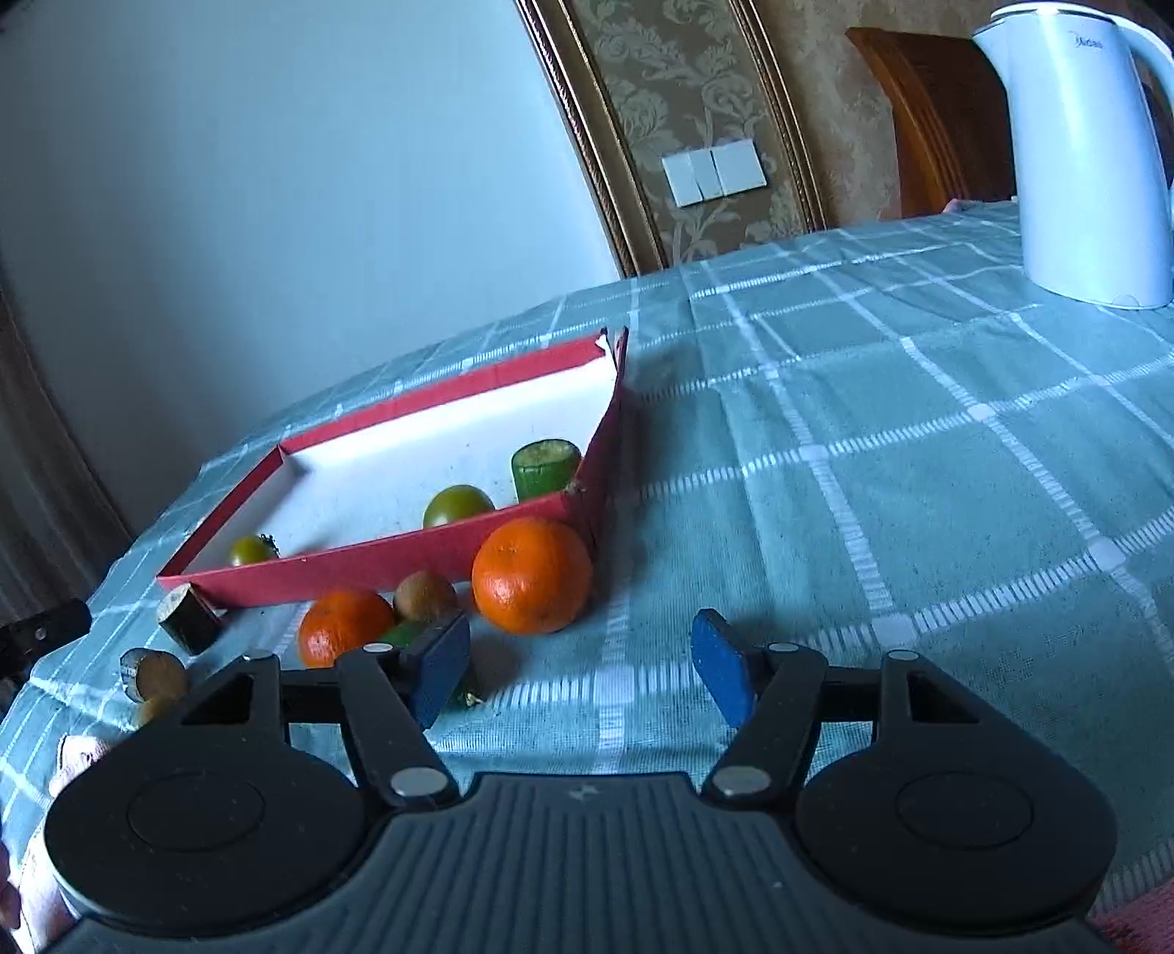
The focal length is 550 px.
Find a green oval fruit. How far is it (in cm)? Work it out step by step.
Location: (462, 501)
Opposite edges: (425, 512), (485, 494)
Apparent span = sqrt((485 - 425)^2 + (512 - 494)^2) = 63 px
Real span ≈ 3.0 cm
Depth = focal length * real span / apparent span = 550 * 3.0 / 63 = 26.2 cm
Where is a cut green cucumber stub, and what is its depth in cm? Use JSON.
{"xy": [544, 465], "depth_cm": 24.7}
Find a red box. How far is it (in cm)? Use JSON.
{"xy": [344, 492], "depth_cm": 38.2}
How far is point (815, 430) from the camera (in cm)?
24.9
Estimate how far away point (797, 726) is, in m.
0.067
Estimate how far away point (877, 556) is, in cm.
17.3
